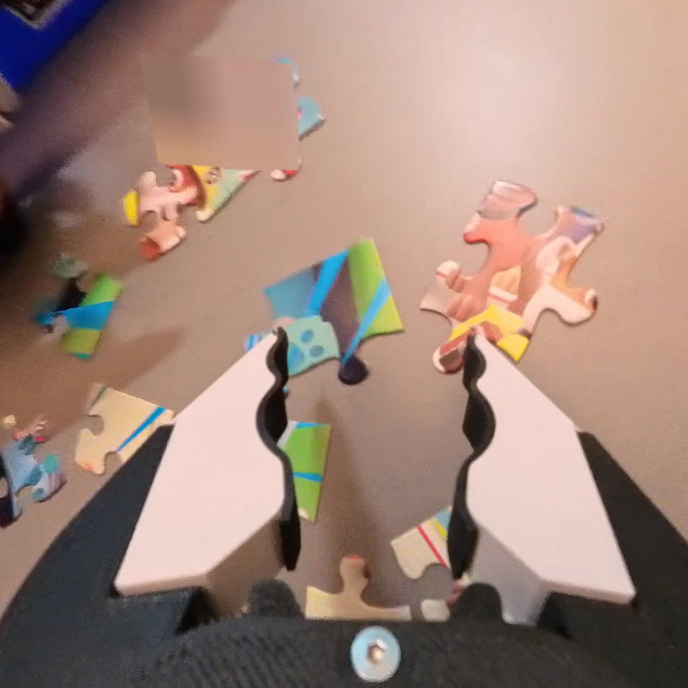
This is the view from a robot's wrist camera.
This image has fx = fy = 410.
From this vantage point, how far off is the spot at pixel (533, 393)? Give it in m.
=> About 0.097 m.
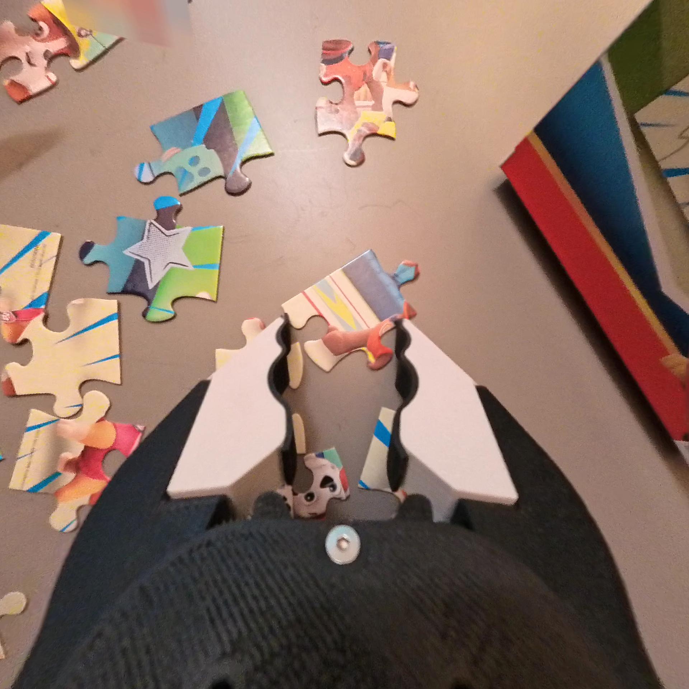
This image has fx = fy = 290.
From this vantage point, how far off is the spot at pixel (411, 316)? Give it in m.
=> About 0.157 m.
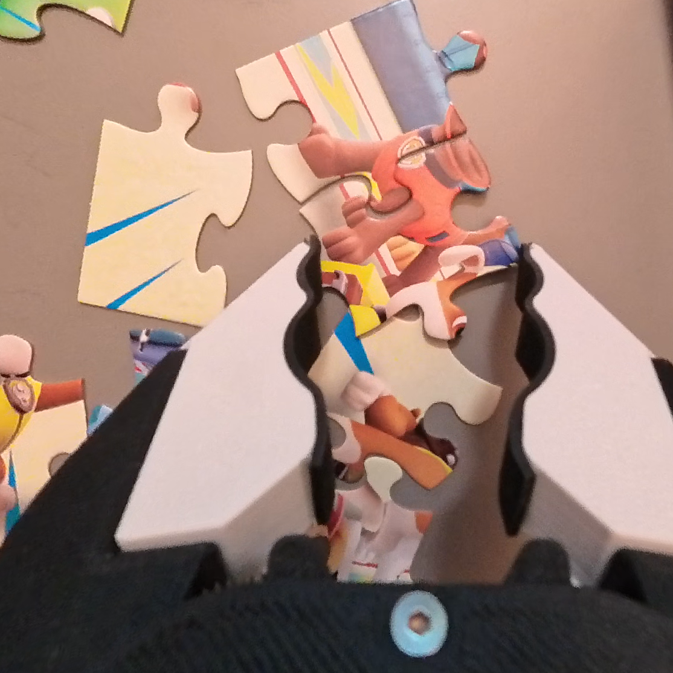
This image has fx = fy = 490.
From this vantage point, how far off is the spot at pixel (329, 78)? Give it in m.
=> About 0.146 m.
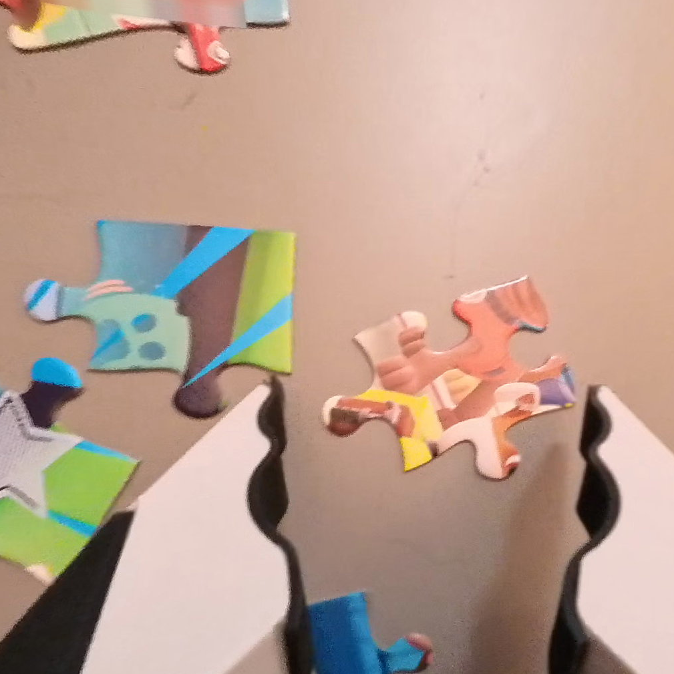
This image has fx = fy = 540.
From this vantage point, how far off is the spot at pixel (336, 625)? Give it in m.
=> About 0.151 m.
